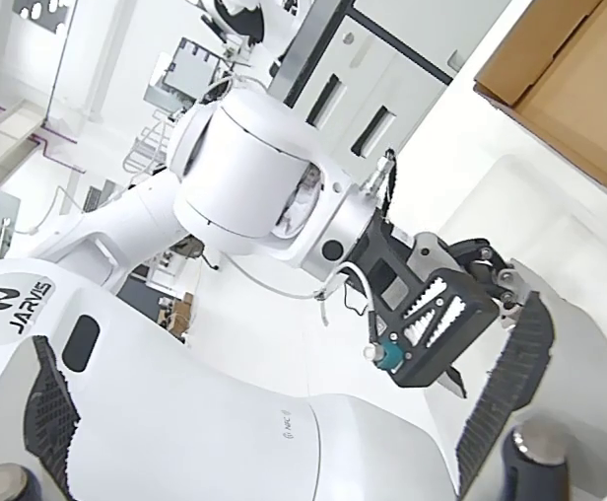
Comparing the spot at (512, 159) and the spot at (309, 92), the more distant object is the spot at (309, 92).
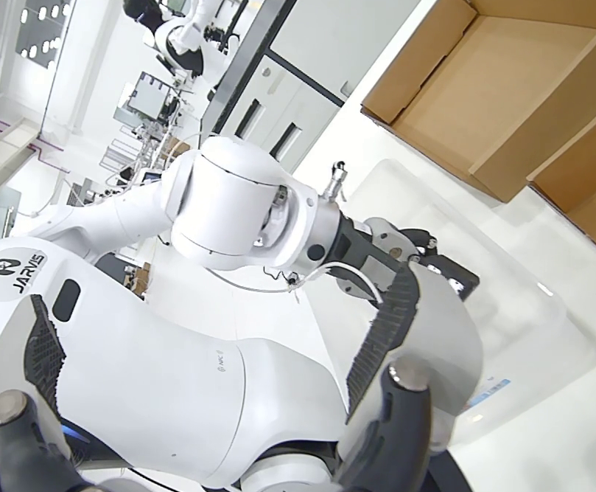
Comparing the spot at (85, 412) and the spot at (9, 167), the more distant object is the spot at (9, 167).
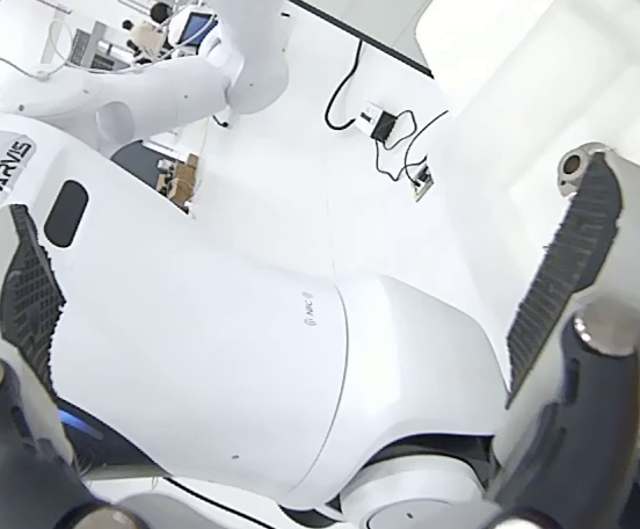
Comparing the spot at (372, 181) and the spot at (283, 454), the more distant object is the spot at (372, 181).
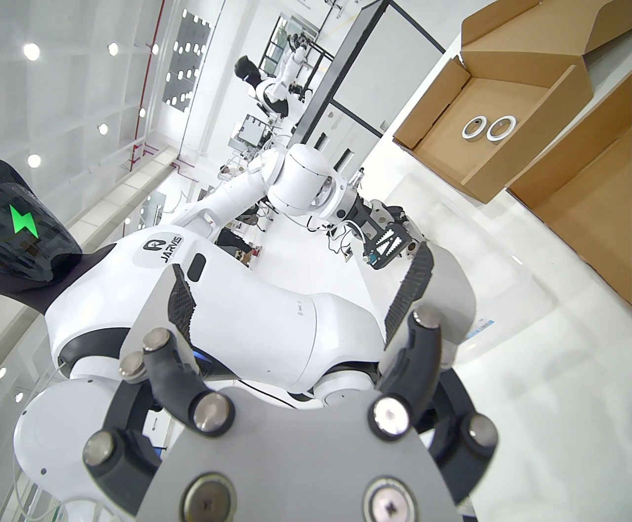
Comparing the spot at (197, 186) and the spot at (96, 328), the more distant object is the spot at (197, 186).
